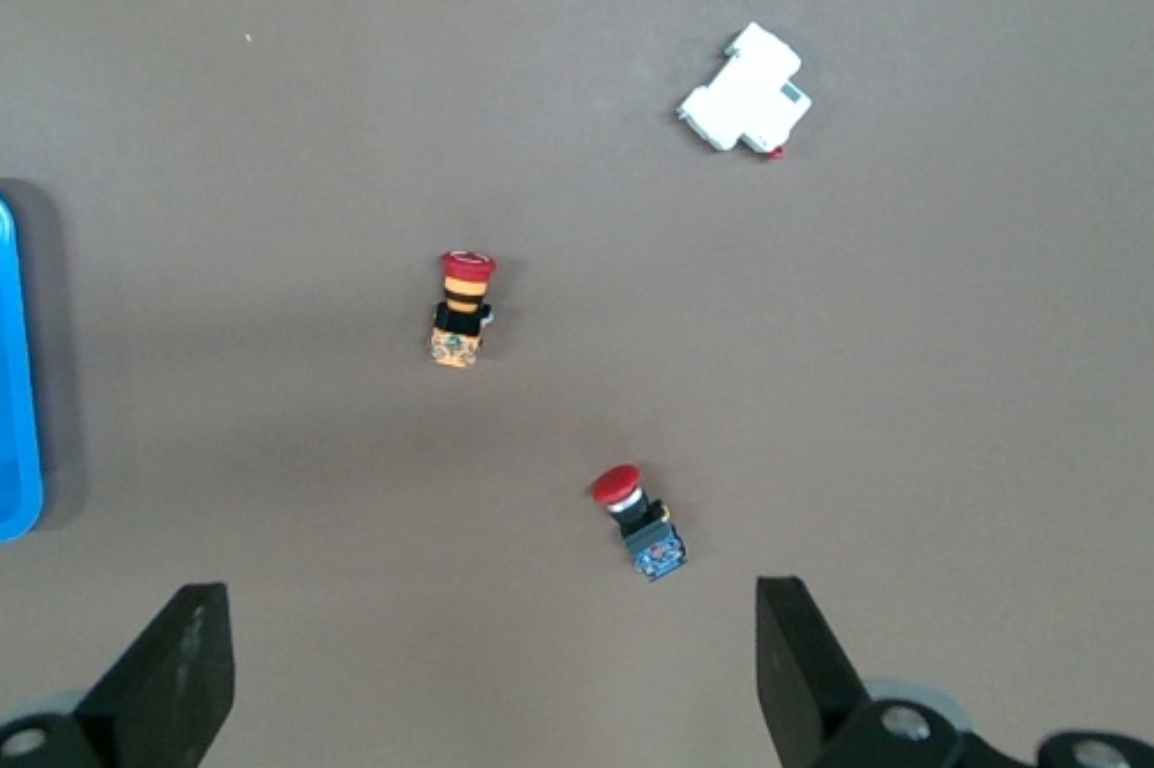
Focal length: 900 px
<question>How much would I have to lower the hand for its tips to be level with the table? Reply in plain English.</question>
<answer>The tips are 483 mm up.</answer>
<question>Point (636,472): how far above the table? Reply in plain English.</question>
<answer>It's 18 mm up.</answer>
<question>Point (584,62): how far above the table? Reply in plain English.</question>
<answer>Its height is 0 mm.</answer>
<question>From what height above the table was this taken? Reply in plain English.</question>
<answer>The camera is at 638 mm.</answer>
